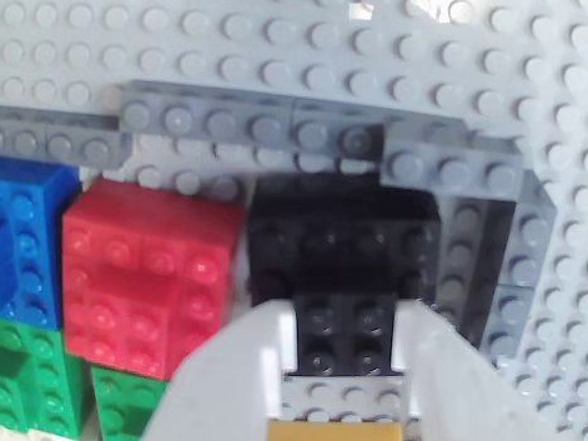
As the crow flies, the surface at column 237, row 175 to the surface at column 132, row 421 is 5.7cm.
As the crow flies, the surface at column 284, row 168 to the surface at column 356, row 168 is 1.4cm.
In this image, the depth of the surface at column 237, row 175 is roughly 13.1cm.
